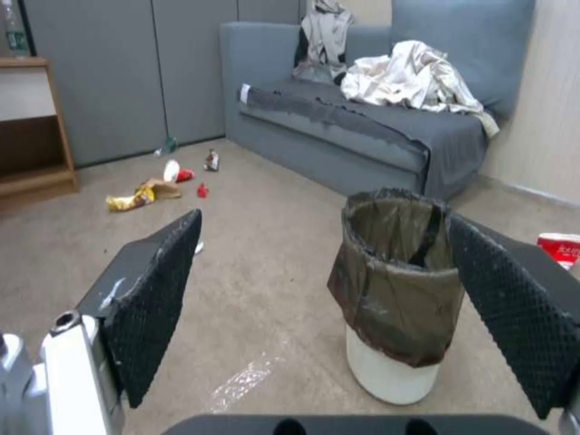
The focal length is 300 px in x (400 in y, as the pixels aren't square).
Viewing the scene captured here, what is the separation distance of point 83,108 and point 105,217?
66.5cm

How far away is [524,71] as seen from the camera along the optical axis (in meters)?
1.356

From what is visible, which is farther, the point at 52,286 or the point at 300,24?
the point at 300,24

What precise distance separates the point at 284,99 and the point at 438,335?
3.932 ft

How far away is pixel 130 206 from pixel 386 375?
42.74 inches

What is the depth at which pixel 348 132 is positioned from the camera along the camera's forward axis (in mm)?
1229

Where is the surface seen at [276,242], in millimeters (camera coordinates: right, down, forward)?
(-43, 51, 1020)

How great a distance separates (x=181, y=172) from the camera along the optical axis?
144.0 centimetres

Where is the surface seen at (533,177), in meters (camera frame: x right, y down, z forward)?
(1.179, -0.167, 1.415)

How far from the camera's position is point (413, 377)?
0.513m

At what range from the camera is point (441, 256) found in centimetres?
62.5

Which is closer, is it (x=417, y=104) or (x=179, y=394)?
(x=179, y=394)

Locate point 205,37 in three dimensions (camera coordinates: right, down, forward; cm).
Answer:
(-50.8, -85.2, 179.5)

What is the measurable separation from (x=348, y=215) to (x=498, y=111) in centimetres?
123.6

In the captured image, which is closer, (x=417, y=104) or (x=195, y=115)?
(x=417, y=104)

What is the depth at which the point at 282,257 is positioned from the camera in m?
0.955

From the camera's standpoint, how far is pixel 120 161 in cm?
162.7

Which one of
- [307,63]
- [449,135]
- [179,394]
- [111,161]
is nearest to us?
[179,394]

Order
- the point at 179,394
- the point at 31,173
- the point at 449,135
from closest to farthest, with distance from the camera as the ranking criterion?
the point at 179,394
the point at 449,135
the point at 31,173

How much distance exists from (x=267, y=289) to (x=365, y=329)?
14.53 inches

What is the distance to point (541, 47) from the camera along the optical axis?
1300 mm

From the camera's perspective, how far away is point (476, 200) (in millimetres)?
1338

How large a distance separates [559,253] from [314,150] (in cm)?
94.3
